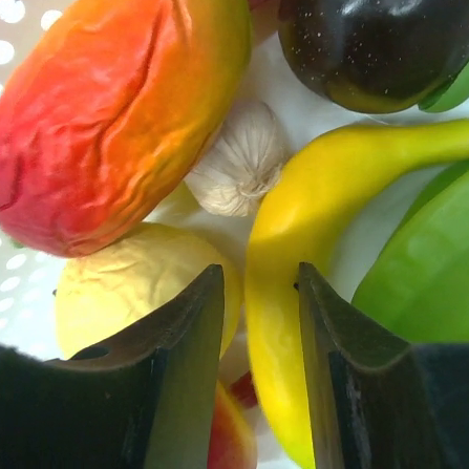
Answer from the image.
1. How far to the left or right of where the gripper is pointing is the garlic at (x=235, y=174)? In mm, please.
left: 8 mm
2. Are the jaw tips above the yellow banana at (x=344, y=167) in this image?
no
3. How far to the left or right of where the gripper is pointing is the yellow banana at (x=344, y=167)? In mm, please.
right: 29 mm
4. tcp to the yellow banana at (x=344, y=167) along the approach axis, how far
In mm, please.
23 mm
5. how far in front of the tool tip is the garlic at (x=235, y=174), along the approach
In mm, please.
22 mm
